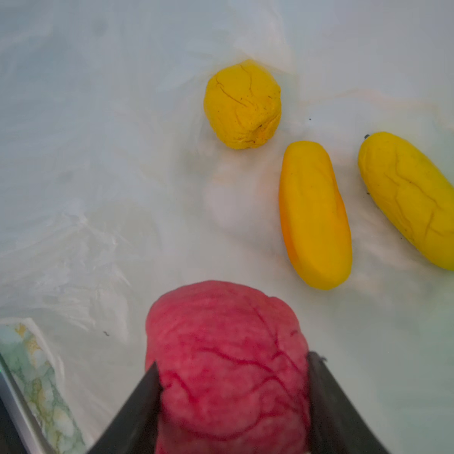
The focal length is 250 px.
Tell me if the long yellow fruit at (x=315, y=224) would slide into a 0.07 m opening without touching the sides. yes
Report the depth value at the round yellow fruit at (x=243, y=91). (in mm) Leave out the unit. 223
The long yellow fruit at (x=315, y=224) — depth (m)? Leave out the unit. 0.194
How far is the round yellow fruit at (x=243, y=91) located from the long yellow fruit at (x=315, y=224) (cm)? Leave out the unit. 12.5
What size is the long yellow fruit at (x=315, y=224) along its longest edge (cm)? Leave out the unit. 11.8
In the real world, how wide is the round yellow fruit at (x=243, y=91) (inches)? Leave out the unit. 2.7
